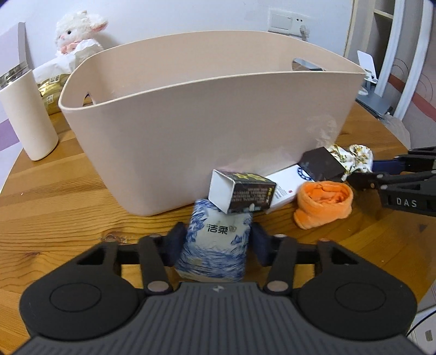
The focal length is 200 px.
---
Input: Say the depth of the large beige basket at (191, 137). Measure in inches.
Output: 4.6 inches
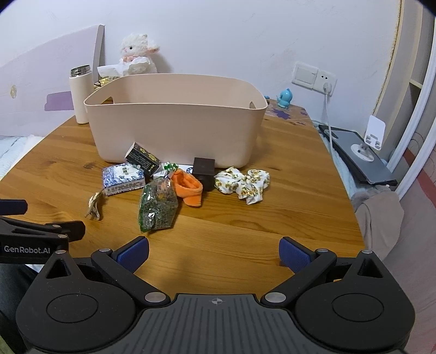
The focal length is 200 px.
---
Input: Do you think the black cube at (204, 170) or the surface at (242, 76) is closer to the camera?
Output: the black cube at (204, 170)
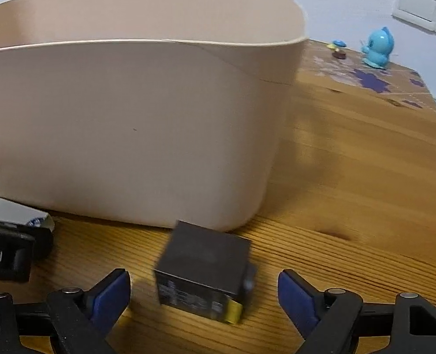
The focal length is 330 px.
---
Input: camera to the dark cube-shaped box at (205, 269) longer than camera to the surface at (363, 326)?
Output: yes
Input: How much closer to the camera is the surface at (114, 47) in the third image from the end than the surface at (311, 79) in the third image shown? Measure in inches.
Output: 8.2 inches
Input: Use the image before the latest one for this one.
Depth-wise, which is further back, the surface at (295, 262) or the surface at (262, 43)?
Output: the surface at (262, 43)
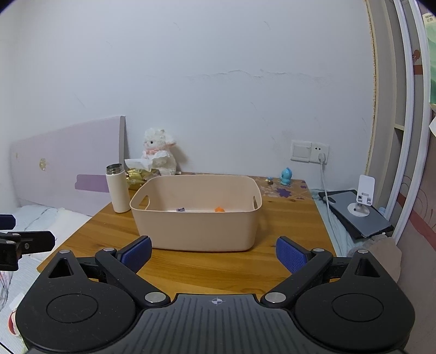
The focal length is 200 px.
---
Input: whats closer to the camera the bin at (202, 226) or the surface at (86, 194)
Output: the bin at (202, 226)
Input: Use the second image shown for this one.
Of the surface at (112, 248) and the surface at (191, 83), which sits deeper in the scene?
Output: the surface at (191, 83)
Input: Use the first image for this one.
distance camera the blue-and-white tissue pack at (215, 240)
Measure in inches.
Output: 5.3 inches
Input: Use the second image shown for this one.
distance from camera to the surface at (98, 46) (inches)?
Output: 22.6 inches
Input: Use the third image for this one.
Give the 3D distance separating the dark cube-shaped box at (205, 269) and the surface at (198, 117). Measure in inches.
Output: 2.4 inches
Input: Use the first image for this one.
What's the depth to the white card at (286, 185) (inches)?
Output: 7.2 inches
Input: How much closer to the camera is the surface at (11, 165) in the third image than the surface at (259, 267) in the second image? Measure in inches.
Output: 2.2 inches
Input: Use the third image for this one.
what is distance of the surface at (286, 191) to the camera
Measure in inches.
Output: 9.2 inches
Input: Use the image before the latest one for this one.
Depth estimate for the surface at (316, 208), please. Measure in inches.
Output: 8.7 inches
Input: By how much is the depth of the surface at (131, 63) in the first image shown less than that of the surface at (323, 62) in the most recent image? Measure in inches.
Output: 16.1 inches
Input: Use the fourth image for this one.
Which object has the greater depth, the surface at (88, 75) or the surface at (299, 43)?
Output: the surface at (88, 75)
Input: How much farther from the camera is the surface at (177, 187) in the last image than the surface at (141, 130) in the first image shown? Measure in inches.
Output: 19.3 inches
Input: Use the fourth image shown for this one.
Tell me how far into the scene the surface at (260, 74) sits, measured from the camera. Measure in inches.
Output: 28.2 inches
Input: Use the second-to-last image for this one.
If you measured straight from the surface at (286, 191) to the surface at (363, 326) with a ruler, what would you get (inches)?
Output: 6.1 inches
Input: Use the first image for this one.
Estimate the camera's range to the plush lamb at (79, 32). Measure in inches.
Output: 12.2 inches
